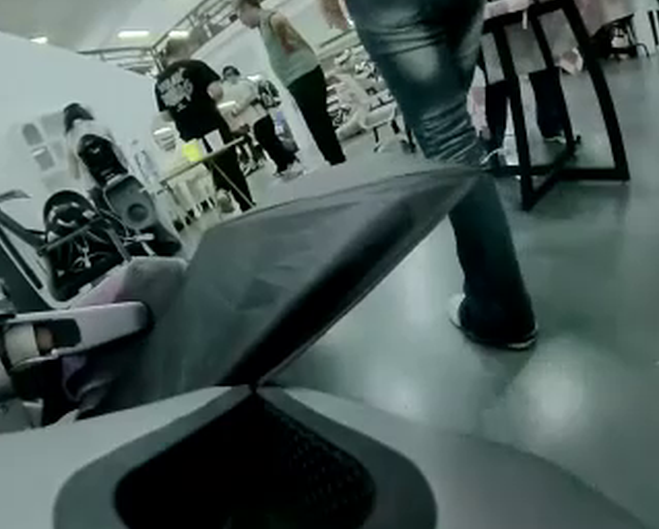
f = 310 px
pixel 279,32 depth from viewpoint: 1.997 m
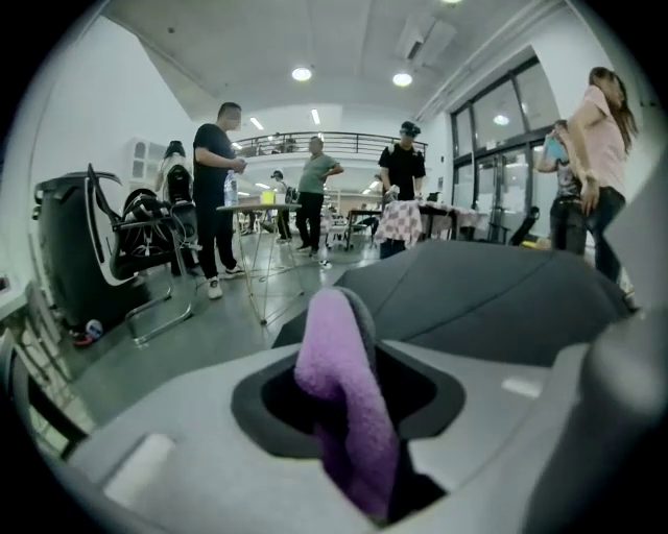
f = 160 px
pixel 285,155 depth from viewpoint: 4.532 m
